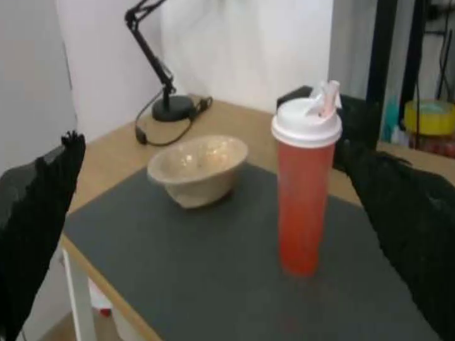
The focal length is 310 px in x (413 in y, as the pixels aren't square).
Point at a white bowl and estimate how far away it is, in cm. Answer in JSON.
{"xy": [196, 185], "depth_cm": 57.5}
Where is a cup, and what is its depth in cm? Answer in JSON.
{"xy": [307, 129], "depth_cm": 38.6}
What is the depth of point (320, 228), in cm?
44.4
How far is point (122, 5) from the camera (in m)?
1.244
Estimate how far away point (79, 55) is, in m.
1.261
